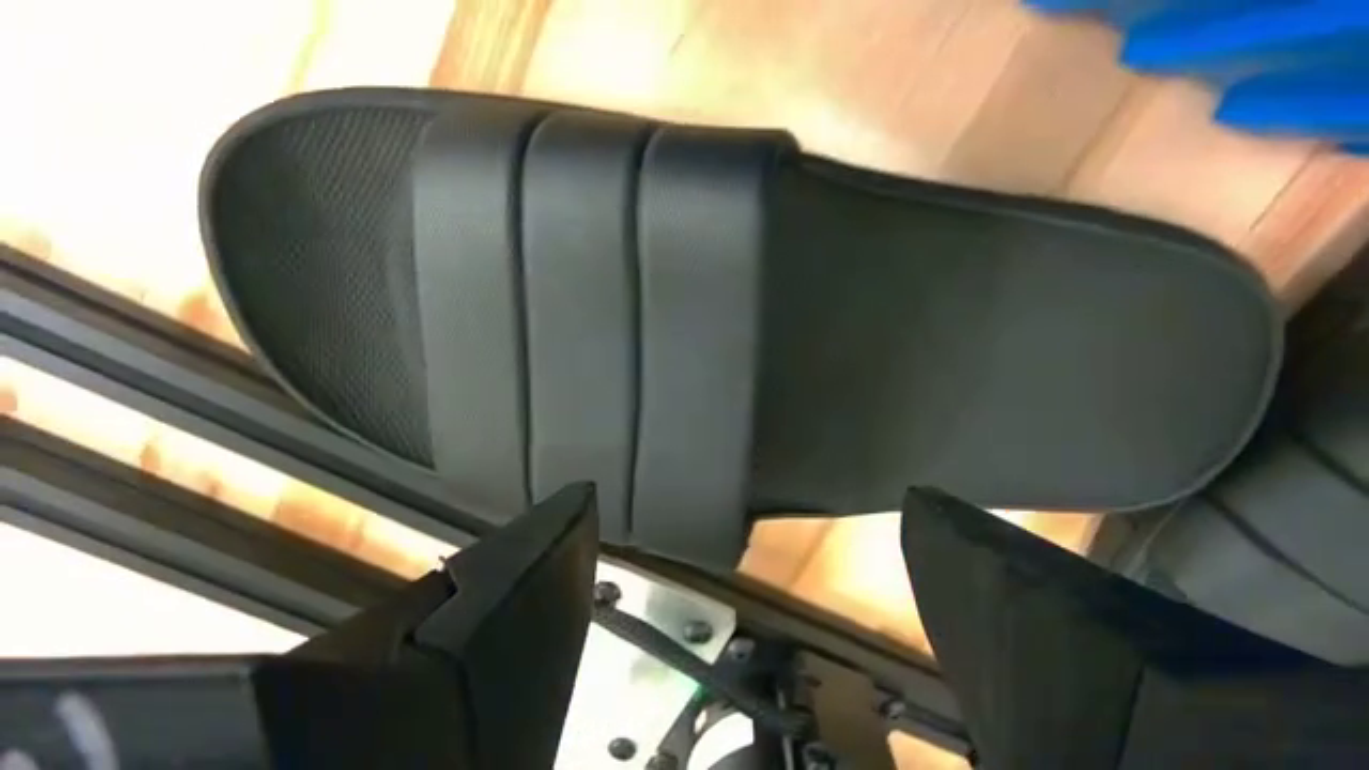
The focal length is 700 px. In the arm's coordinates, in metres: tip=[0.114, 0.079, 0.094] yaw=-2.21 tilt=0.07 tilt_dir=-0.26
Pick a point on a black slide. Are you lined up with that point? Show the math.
Black slide: at (728, 343)
Where the gripper would land: (741, 408)
Gap right in the picture ≈ -0.003 m
Gap up in the picture ≈ 0.015 m
Picture right, in the arm's axes = (cos(yaw), sin(yaw)) = (cos(-2.21), sin(-2.21)) = (-0.597, -0.803)
Picture up, in the arm's axes = (-sin(yaw), cos(yaw)) = (0.803, -0.597)
Move = gap right × picture right + gap up × picture up = -0.003 × (-0.597, -0.803) + 0.015 × (0.803, -0.597) = (0.014, -0.007) m
Target = tip + move = (0.114, 0.079) + (0.014, -0.007) = (0.128, 0.072) m
Distance to move = √(0.014² + (-0.007)²) = 0.016 m
Lined up (within 0.02 m)? 0.016 < 0.02, so yes
